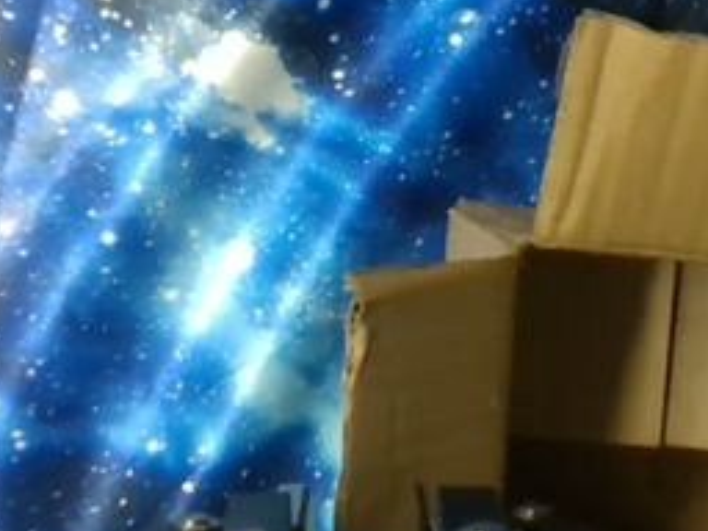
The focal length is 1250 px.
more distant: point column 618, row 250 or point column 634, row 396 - Point column 634, row 396
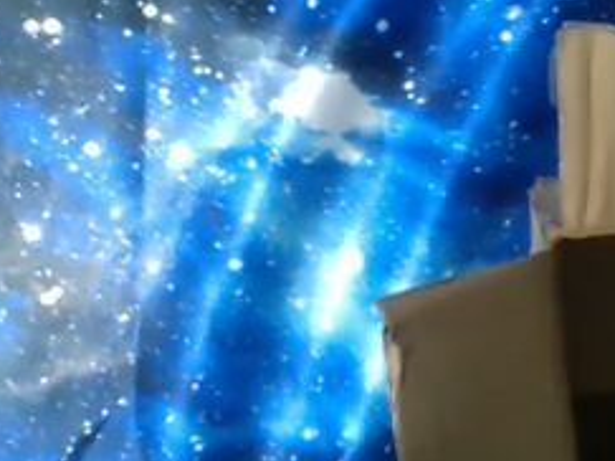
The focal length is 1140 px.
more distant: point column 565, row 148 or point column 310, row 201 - Point column 310, row 201
